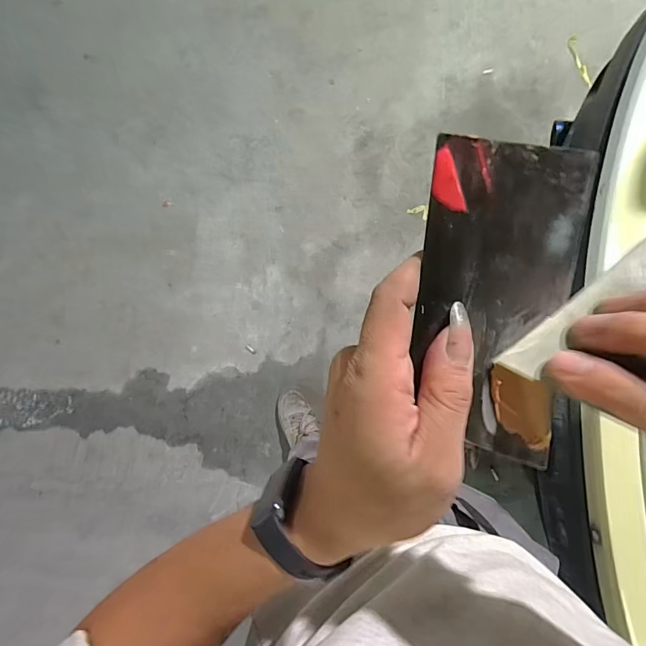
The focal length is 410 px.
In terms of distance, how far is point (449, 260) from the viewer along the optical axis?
17.8 centimetres

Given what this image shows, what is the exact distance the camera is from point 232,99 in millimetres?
1425

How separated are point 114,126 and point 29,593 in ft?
4.63

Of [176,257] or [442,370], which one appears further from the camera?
[176,257]

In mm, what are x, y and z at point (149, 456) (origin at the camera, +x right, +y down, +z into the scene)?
(-512, 396, 1204)

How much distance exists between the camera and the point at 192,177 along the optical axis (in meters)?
1.33

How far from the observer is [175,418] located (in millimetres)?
1244

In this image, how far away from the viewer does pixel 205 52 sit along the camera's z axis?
1394 millimetres

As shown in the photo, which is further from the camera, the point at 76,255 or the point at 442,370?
the point at 76,255

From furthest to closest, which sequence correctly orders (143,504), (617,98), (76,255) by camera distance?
(76,255)
(143,504)
(617,98)

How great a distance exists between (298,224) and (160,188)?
47.0 centimetres

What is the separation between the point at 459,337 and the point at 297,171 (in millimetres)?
1282

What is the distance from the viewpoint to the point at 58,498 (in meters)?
1.13

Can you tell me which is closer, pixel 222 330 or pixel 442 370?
pixel 442 370

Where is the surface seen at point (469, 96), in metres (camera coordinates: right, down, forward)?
(0.489, -0.757, 1.359)

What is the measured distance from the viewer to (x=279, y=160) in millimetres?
1347

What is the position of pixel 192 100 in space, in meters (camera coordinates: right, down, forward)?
(-0.446, -0.761, 1.405)

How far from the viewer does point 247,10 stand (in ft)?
4.47

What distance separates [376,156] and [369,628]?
52.36 inches

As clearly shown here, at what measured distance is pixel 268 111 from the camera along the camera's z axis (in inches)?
53.09

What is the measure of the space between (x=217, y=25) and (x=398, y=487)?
5.416ft

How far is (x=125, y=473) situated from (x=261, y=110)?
3.959ft

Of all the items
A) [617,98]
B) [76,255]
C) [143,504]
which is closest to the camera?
[617,98]
